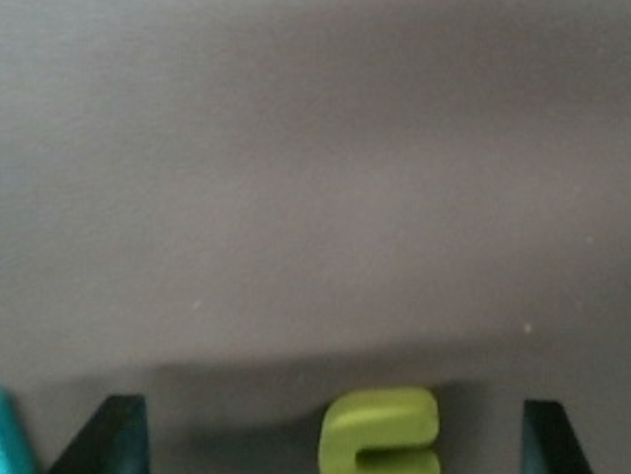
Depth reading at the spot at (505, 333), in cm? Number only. 16.5
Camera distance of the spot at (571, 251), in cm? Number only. 15.9
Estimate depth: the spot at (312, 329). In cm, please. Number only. 16.9
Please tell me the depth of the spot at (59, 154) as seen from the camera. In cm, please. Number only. 16.1
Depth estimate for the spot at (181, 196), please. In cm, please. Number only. 16.2
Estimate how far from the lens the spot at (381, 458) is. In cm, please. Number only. 17.1
